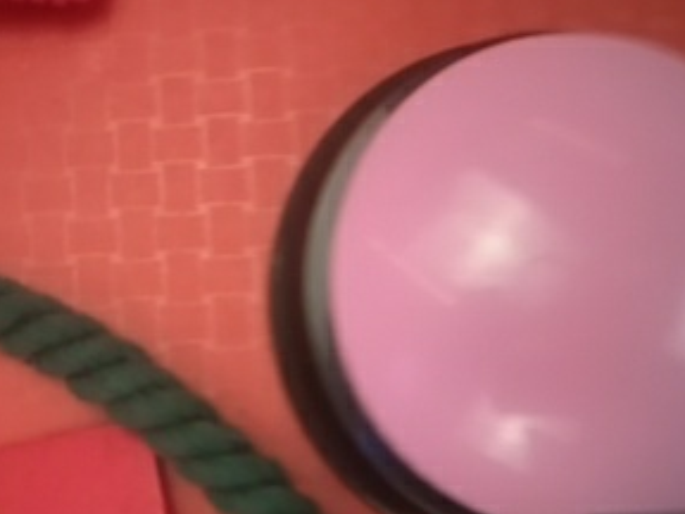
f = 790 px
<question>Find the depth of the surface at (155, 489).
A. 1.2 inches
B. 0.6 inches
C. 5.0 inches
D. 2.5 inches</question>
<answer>C. 5.0 inches</answer>
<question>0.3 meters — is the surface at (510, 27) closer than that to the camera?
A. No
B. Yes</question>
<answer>B. Yes</answer>
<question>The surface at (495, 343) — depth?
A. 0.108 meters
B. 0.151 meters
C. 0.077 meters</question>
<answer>A. 0.108 meters</answer>
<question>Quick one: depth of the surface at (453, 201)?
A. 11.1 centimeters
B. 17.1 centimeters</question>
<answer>A. 11.1 centimeters</answer>
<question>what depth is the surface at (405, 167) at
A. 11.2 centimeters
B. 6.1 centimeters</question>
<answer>A. 11.2 centimeters</answer>
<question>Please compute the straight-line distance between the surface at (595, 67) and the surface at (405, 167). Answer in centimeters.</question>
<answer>3.0 centimeters</answer>
